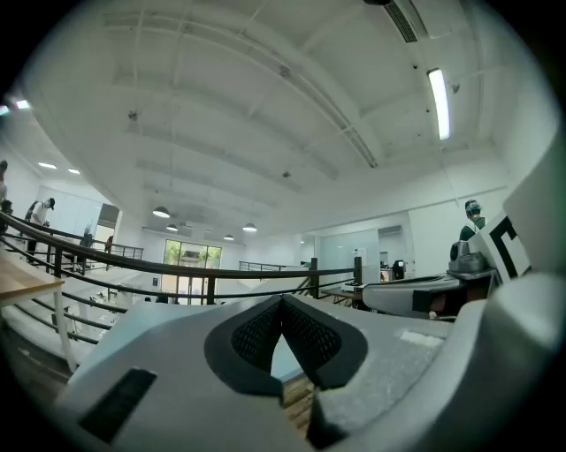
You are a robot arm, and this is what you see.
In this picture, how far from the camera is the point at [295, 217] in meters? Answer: 5.07 metres
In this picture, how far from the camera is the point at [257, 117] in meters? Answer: 2.33 metres
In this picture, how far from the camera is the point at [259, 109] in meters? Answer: 2.14 metres
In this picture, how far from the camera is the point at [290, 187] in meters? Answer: 4.77 metres
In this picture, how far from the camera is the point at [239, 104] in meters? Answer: 2.01 metres
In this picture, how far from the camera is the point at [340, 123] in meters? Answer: 2.04 metres
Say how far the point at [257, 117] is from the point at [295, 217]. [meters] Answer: 3.52 metres
